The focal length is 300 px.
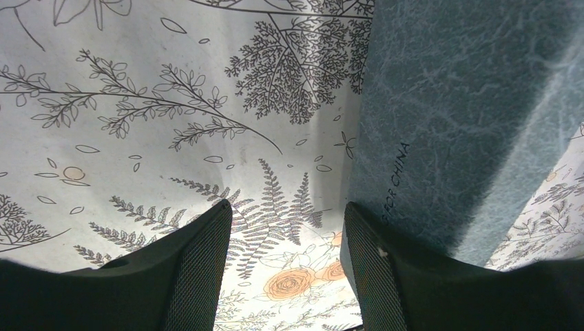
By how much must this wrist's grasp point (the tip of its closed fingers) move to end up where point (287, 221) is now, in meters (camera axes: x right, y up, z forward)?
(-0.001, -0.014, 0.033)

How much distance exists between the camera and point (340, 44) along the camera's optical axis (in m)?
0.126

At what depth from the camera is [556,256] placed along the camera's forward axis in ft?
1.181

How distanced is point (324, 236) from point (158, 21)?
0.156m

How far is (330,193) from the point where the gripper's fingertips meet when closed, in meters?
0.038

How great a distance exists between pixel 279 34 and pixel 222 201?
8.0 centimetres

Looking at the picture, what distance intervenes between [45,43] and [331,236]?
17.6cm

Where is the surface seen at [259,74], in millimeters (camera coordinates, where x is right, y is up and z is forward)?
(-14, 39, 124)

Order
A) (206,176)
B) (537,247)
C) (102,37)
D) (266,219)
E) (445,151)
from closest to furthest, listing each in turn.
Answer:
(445,151) → (102,37) → (206,176) → (266,219) → (537,247)

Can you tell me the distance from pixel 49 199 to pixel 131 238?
42mm

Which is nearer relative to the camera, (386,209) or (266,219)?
(386,209)

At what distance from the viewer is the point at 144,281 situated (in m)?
0.062

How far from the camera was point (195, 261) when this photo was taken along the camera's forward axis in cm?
9.4

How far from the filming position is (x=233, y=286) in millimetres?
206

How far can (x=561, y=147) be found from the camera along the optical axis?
6.6cm

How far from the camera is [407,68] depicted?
0.295 feet

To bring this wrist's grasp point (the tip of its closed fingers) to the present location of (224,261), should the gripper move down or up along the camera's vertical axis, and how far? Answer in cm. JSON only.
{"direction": "down", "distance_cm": 2.3}

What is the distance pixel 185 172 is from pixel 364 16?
10.5 cm

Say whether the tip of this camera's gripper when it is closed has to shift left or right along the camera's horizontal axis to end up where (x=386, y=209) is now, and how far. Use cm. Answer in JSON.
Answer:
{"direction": "right", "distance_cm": 3.9}

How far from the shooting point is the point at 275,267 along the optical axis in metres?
0.207

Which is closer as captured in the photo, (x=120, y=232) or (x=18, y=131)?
(x=18, y=131)

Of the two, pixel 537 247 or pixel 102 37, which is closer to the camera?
pixel 102 37

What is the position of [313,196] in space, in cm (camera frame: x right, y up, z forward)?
(1.2, -1.7, 17.6)

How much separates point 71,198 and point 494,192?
161mm

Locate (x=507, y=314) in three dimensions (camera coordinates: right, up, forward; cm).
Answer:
(3.2, -2.2, 4.4)

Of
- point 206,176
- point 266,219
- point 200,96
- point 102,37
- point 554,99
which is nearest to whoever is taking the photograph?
point 554,99

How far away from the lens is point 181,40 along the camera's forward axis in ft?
0.353
